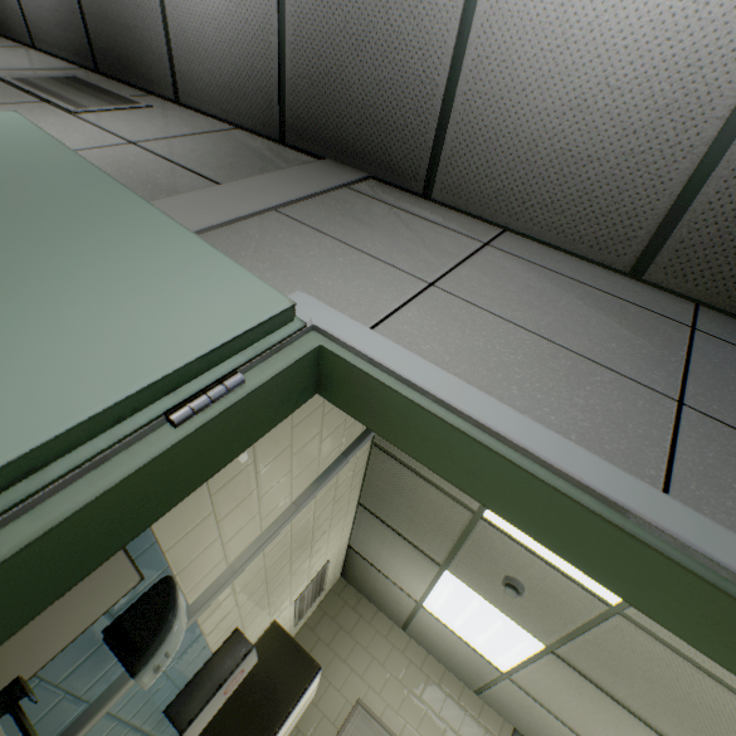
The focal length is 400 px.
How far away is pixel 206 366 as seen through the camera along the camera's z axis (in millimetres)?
906

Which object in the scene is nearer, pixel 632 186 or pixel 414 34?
pixel 632 186

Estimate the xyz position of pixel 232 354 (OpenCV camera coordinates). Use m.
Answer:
(-0.32, -0.03, 0.96)

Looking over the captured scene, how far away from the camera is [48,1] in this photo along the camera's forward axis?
3.03 meters

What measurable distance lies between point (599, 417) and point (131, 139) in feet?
8.40

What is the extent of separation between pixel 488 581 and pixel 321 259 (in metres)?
3.13

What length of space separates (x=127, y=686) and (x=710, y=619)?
232cm

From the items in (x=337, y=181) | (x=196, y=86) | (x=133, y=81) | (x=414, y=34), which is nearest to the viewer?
(x=414, y=34)

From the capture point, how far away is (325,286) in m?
1.33

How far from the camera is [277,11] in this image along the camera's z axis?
199cm

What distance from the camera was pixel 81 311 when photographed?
2.89 ft

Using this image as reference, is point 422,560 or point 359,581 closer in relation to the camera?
point 422,560

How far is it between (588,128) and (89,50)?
365 cm

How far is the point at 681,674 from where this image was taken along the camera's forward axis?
2611 millimetres

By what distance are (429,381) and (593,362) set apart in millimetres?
562

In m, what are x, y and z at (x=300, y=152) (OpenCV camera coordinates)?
(-0.40, -1.27, 2.35)

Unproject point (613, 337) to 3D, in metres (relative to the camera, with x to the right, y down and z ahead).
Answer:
(0.81, -0.10, 1.33)

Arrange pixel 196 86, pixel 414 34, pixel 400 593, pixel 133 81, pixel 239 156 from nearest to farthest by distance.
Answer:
pixel 414 34 < pixel 239 156 < pixel 196 86 < pixel 133 81 < pixel 400 593

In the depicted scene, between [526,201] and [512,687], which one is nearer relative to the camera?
[526,201]

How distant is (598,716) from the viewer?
3.41 m

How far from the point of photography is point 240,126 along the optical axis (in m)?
2.52

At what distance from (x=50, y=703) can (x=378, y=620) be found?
167 inches

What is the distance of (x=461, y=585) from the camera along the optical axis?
3.68 m
